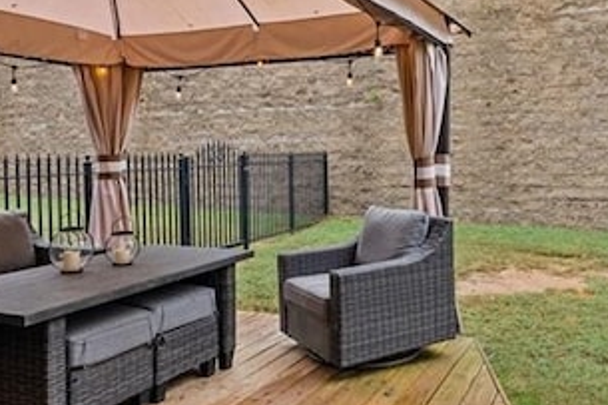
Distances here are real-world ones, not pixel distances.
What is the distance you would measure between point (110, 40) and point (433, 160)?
123 inches

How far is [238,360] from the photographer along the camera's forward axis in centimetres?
441

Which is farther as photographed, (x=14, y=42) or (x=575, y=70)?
(x=575, y=70)

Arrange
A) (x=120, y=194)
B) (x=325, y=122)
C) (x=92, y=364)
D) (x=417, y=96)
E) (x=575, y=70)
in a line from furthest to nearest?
(x=325, y=122) > (x=575, y=70) > (x=120, y=194) > (x=417, y=96) > (x=92, y=364)

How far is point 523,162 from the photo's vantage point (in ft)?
29.0

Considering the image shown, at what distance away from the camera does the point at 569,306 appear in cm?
532

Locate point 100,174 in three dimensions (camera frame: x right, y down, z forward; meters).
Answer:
(-1.86, -0.28, 6.55)

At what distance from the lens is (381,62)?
31.7ft

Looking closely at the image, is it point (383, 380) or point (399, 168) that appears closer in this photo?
point (383, 380)

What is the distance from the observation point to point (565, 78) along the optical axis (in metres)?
8.48

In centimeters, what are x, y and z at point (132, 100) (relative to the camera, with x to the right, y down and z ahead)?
(-160, -97, 657)

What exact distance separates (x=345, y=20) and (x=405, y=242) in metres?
1.84

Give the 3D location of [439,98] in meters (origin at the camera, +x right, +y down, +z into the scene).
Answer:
(1.03, -0.79, 5.08)

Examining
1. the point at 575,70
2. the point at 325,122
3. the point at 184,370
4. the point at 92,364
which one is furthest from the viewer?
the point at 325,122

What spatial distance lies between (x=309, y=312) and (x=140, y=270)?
1.04 metres

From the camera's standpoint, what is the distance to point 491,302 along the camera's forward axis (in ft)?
18.2

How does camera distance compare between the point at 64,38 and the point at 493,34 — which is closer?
the point at 64,38

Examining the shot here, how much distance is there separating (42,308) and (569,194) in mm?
7199

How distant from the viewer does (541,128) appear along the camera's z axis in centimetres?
868

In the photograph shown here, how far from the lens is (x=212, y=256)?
164 inches

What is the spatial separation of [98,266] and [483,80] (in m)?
6.46

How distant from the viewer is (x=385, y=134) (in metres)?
9.80

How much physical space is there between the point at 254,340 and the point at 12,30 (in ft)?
9.85
